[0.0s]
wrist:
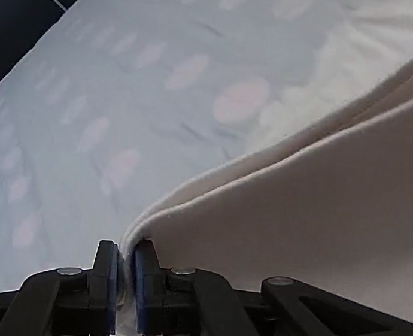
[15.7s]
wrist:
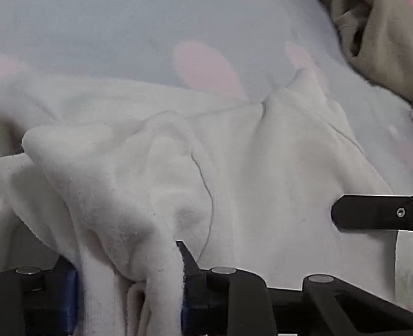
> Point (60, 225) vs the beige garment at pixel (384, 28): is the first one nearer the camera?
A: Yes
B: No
A
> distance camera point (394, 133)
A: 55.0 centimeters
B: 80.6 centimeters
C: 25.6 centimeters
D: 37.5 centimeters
A
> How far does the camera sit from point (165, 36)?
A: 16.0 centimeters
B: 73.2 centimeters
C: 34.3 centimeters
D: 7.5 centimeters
C
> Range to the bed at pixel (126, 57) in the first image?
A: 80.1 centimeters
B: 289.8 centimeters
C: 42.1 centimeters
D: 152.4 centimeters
A
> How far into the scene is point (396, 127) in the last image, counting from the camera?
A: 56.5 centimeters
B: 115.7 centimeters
A
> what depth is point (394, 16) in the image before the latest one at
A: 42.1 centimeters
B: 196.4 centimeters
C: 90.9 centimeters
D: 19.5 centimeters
A
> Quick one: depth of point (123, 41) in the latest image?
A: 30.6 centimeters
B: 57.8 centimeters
A
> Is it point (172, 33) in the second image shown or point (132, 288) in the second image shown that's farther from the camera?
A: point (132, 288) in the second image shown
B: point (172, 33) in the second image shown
B
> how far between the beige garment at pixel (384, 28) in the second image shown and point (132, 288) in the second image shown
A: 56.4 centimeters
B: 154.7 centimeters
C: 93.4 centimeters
A
